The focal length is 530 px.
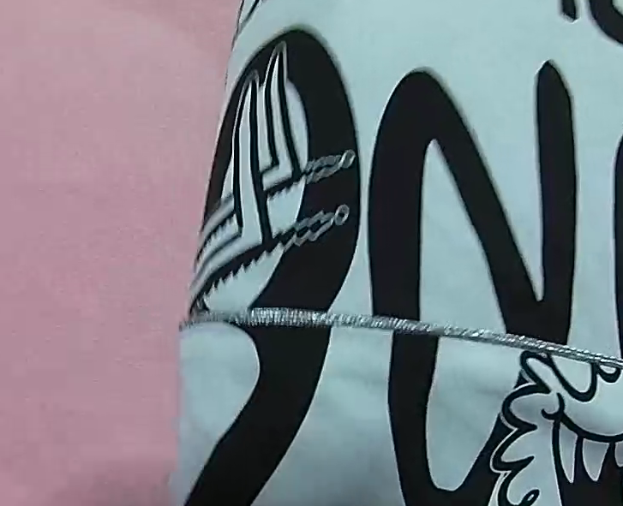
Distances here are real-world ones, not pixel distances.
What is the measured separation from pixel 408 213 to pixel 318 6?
82 millimetres

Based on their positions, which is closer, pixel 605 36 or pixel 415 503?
pixel 415 503

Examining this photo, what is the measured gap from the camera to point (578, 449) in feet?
0.473

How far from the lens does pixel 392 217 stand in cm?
15.1

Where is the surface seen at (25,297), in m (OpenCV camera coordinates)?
(-0.109, 0.012, 0.185)

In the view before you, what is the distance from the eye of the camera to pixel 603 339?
0.504 feet

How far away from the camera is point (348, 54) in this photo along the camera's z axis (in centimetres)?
16.7

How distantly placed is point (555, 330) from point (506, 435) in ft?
0.118

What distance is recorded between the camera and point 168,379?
181 mm

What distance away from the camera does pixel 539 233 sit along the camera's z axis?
0.158 meters

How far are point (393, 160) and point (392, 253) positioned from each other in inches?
1.17

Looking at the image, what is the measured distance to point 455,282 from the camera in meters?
0.147

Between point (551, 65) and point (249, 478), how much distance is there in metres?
0.178

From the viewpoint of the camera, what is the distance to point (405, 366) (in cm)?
13.4

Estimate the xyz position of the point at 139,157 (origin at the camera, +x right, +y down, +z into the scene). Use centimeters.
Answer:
(-7.1, -4.3, 21.5)

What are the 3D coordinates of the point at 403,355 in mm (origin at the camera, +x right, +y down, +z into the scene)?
(24, 26, 135)

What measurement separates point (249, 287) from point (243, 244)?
1.4 centimetres

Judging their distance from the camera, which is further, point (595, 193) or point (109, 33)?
point (109, 33)

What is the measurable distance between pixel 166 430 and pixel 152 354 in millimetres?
28

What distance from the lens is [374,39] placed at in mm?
169
